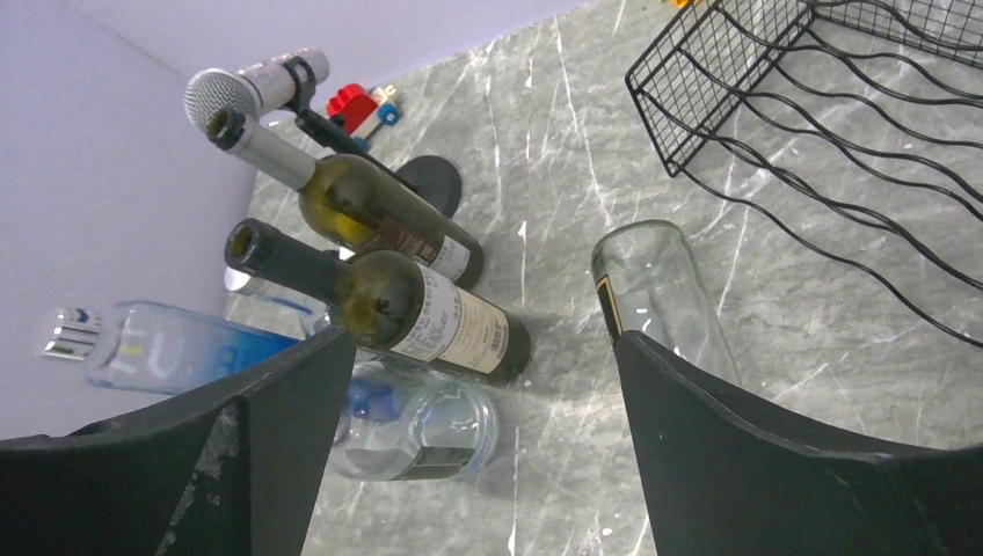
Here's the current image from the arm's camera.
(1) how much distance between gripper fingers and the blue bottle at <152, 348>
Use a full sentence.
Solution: The separation between the fingertips and the blue bottle at <152, 348> measures 29.7 centimetres.
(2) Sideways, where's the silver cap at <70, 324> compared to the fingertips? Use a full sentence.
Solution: For the fingers to line up with the silver cap at <70, 324>, the hand should shift 26.1 centimetres left.
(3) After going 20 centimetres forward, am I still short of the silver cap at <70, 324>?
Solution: no
